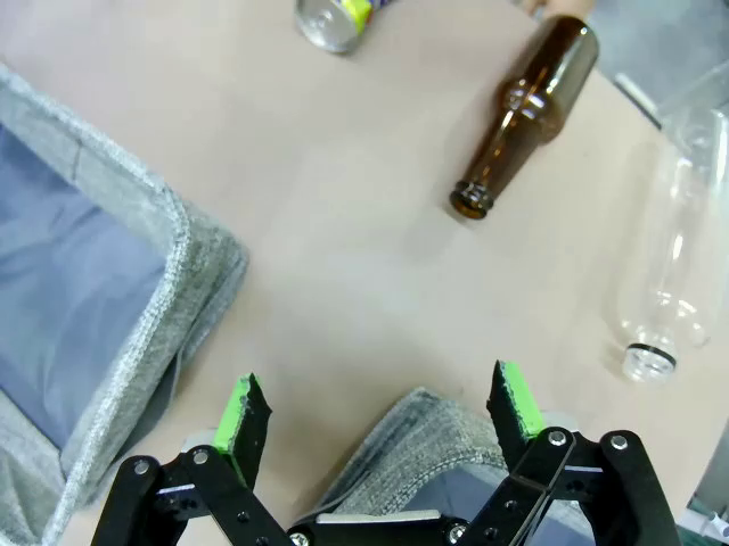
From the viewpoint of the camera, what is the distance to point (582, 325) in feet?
0.903

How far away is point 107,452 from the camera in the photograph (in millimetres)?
165

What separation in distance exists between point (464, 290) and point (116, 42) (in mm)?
330

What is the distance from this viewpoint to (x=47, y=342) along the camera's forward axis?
8.57 inches

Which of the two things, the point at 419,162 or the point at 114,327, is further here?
the point at 419,162

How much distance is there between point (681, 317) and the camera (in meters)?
0.292

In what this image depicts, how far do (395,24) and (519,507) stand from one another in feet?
1.060

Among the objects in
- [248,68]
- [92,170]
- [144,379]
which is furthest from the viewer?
[248,68]

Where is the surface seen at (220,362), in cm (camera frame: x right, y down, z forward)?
(-8.8, 4.9, 24.0)

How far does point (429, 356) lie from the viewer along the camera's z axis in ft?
0.845

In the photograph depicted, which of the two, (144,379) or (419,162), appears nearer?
(144,379)

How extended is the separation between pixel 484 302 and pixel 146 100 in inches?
10.89

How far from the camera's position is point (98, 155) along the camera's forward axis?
15.2 centimetres

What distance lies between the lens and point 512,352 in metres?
0.265

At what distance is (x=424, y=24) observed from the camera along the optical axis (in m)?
0.284

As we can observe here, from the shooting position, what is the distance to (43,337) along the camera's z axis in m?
0.218

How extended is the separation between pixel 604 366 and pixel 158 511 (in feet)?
0.988

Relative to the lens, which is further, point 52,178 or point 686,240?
point 686,240

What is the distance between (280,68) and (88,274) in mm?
193

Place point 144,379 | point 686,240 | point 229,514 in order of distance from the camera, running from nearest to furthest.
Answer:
point 229,514 < point 144,379 < point 686,240

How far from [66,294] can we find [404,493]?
0.776 feet

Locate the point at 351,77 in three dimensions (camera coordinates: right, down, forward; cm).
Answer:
(-1.0, -14.5, 27.1)

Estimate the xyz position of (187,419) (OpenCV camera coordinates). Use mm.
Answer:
(-111, 86, 233)
